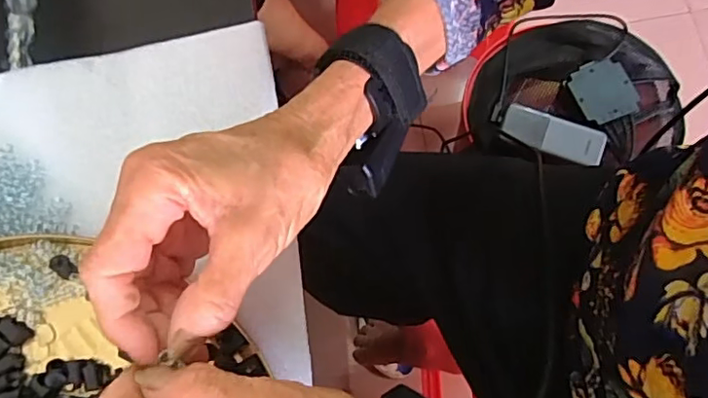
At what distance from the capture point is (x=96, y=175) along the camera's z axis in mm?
331

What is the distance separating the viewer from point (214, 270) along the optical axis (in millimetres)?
225

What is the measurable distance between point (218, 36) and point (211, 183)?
0.441ft

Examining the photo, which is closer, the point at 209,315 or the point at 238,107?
the point at 209,315

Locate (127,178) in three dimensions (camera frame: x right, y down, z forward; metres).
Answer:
(-0.090, -0.008, 0.225)

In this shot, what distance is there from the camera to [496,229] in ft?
1.590

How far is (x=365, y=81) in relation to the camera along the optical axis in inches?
10.40

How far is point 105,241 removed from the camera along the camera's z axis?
22.0 centimetres

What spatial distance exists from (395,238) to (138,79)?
0.252 m

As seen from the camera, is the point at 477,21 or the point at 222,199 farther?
the point at 477,21

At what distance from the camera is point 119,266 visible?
0.725 feet

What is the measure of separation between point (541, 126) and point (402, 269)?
0.320 meters

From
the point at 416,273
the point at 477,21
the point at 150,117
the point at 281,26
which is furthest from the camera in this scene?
the point at 281,26

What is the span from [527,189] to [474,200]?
1.82 inches

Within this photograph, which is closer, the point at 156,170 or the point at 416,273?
the point at 156,170

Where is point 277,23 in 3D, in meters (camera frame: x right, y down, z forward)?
(-0.116, -0.265, 0.863)

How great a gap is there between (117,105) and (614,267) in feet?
1.108

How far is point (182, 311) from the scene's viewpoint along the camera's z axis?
8.81 inches

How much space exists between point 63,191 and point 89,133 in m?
0.037

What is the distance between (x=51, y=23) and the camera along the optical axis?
381mm

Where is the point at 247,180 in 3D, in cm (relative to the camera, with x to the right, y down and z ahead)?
(-4.3, -0.7, 23.1)

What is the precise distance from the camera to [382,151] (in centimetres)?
30.9

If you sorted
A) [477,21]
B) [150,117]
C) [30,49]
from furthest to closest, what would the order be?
[30,49] → [150,117] → [477,21]
